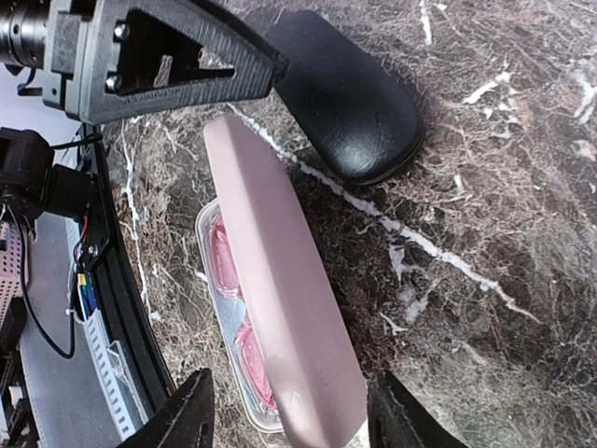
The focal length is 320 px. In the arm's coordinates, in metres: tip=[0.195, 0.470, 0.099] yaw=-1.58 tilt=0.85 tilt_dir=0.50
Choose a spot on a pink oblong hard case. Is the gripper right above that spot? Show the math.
Pink oblong hard case: pixel (310, 359)
Where the gripper would land: (301, 382)
Error right in the picture ≈ 0.000 m
Error up in the picture ≈ 0.007 m
Picture right, in the arm's axes = (cos(yaw), sin(yaw)) = (cos(-1.58), sin(-1.58)) = (-0.009, -1.000)
Picture up, in the arm's axes = (-sin(yaw), cos(yaw)) = (1.000, -0.009)
Move = error right × picture right + error up × picture up = 0.000 × (-0.009, -1.000) + 0.007 × (1.000, -0.009) = (0.007, 0.000) m
New position = tip + move = (0.195, 0.470) + (0.007, 0.000) = (0.202, 0.470) m
Distance to move = √(0.007² + 0.000²) = 0.007 m
Lined up (within 0.02 m)? 0.007 < 0.02, so yes
